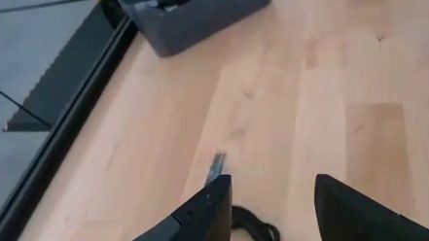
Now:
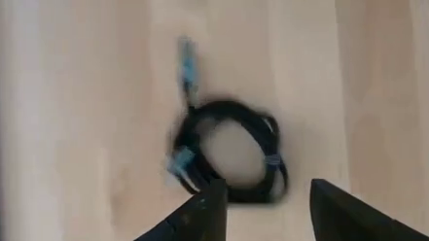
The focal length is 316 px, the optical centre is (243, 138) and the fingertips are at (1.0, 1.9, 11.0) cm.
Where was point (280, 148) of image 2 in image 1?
out of view
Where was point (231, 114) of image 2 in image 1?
[243, 223]
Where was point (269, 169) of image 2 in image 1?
out of view
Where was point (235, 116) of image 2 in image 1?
[246, 225]
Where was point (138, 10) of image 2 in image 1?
[192, 134]
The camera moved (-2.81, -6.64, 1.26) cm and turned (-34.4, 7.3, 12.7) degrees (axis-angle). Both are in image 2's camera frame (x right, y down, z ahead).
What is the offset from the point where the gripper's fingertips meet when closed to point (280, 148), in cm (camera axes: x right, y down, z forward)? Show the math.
Same point in image 1: out of view, so can't triangulate
Depth by eye ≈ 22.9 cm
Right of the camera = (x - centre x) * depth / focal length = (280 - 243) * 22.9 / 316 = 2.7 cm
Down from the camera = (y - centre y) * depth / focal length = (148 - 138) * 22.9 / 316 = 0.7 cm
From the fingertips = (right, down, depth) - fingertips = (2.7, 0.7, 22.9) - (1.0, 1.9, 11.0) = (1.7, -1.2, 11.9) cm
If I closed now, would that point be between the fingertips? no
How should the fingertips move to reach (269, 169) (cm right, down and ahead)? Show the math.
Same point in image 1: out of view, so can't triangulate
Depth by eye ≈ 22.4 cm
Right of the camera = (x - centre x) * depth / focal length = (269 - 243) * 22.4 / 316 = 1.8 cm
Down from the camera = (y - centre y) * depth / focal length = (169 - 138) * 22.4 / 316 = 2.2 cm
From the fingertips = (right, down, depth) - fingertips = (1.8, 2.2, 22.4) - (1.0, 1.9, 11.0) = (0.8, 0.3, 11.4) cm
If I closed now, would that point be between the fingertips? no
